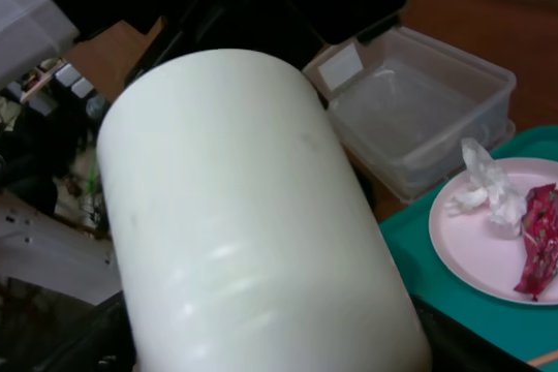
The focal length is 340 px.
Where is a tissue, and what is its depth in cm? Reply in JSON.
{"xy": [485, 186], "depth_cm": 40.1}
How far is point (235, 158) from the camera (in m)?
0.070
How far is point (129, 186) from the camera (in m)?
0.076
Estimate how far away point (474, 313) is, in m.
0.370
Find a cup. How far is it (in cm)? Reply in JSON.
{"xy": [247, 216], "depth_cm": 6.5}
